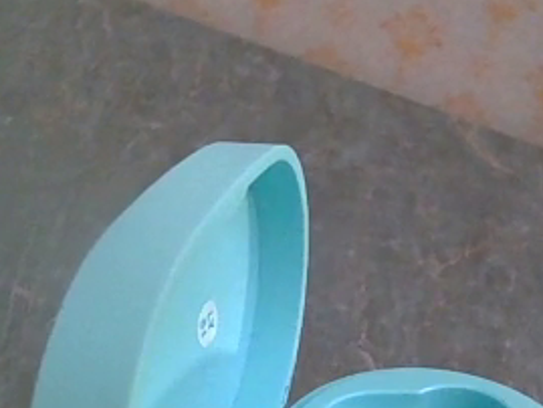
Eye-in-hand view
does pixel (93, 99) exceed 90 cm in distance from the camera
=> No
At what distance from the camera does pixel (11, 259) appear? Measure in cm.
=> About 50.2 cm
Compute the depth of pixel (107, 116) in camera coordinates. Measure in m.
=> About 0.628 m
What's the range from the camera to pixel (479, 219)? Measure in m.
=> About 0.604 m
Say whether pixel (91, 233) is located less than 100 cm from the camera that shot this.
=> Yes
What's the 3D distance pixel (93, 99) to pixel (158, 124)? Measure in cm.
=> About 5.3 cm
